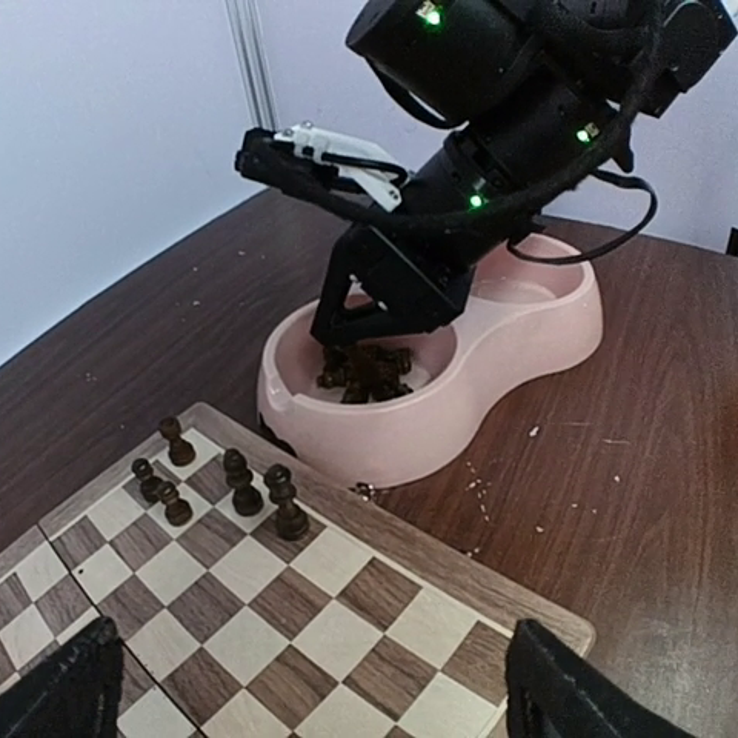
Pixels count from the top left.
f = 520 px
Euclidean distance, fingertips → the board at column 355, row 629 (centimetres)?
Estimated at 13.7 centimeters.
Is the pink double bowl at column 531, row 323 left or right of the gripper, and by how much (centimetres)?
About 14.8 centimeters right.
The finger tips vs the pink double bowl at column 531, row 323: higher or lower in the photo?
The finger tips are lower in the photo.
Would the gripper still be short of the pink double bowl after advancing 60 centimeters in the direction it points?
no
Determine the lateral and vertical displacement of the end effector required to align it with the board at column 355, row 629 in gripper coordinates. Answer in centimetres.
Move 1.8 centimeters right and 10.3 centimeters down.
